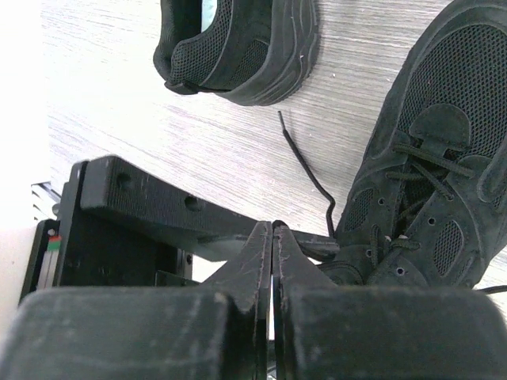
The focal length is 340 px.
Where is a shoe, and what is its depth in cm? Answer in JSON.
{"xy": [246, 59], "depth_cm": 23.5}
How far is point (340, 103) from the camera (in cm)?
27.7
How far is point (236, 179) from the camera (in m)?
0.36
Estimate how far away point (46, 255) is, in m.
0.12
